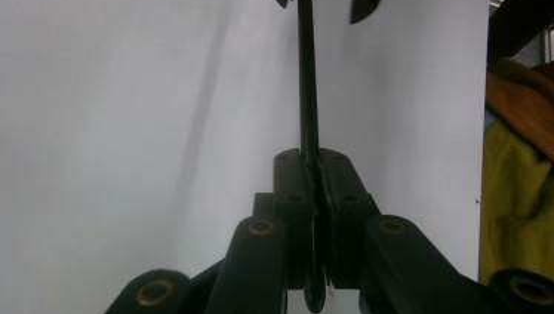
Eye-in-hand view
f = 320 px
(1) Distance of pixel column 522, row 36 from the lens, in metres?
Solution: 0.399 m.
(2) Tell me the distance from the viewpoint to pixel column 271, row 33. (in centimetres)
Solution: 18.6 cm.
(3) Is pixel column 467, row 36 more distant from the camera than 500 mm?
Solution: No.
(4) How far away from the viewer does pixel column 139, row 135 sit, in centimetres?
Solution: 15.6 cm.
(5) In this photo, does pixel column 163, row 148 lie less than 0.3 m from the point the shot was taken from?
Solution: Yes.
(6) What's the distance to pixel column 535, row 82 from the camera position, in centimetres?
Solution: 31.8 cm.
